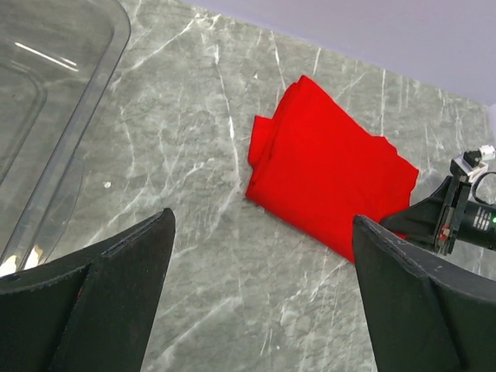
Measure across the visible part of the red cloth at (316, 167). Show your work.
True span: about 23.4 cm
Endpoints: (255, 119), (380, 219)
Apparent span = sqrt((380 - 255)^2 + (219 - 119)^2) = 160 px
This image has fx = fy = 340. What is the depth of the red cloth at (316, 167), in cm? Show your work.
Distance = focal length * true span / apparent span = 340 * 23.4 / 160 = 49.7 cm
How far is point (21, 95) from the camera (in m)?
0.334
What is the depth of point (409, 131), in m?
0.620
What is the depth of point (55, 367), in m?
0.073
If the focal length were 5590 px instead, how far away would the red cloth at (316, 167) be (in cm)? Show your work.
Distance = focal length * true span / apparent span = 5590 * 23.4 / 160 = 817.5 cm
